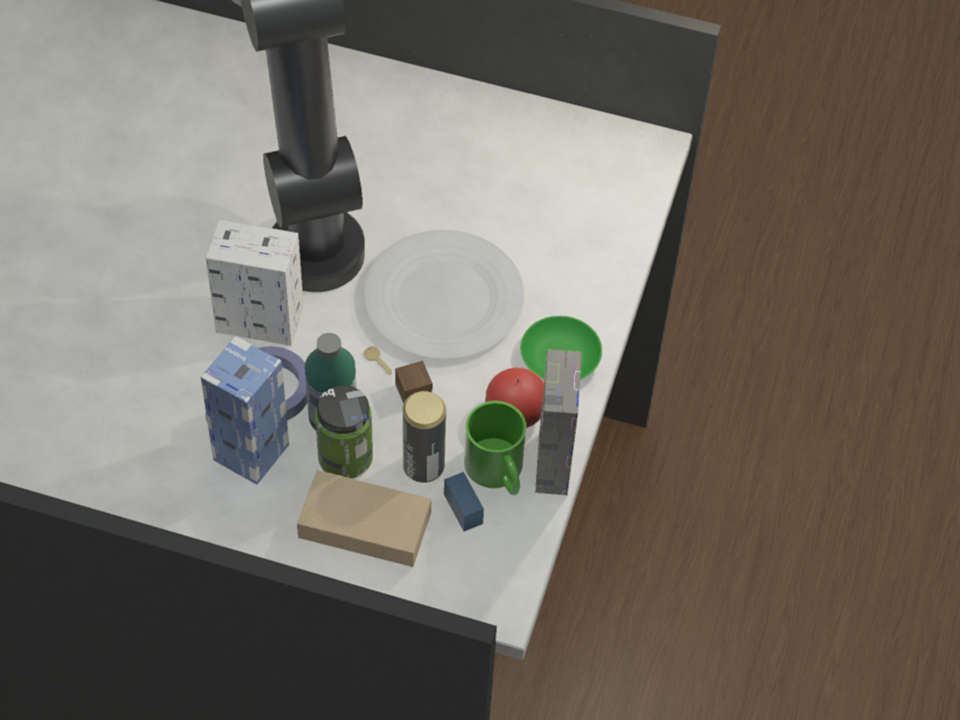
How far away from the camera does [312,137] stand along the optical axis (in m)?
2.451

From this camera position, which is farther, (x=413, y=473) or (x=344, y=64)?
(x=344, y=64)

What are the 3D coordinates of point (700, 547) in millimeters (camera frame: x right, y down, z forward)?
(368, 313, 3315)

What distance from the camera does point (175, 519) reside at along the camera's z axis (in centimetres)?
243.5

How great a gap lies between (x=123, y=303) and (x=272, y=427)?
33.3cm

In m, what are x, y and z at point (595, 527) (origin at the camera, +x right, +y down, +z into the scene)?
(0.194, 0.281, 3.331)

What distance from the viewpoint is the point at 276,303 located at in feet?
8.246

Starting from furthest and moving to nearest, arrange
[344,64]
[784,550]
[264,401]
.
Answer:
[784,550]
[344,64]
[264,401]

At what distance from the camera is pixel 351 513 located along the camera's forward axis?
2406 millimetres

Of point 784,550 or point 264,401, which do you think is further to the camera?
point 784,550

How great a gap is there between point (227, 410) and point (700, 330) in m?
1.403

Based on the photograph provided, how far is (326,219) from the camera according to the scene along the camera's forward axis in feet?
8.385

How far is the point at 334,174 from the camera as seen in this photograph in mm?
2500

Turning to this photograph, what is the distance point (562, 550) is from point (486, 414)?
2.913 ft

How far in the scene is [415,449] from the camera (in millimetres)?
2410

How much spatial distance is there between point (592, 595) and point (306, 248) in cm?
94.1

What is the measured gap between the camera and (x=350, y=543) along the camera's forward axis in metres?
2.400
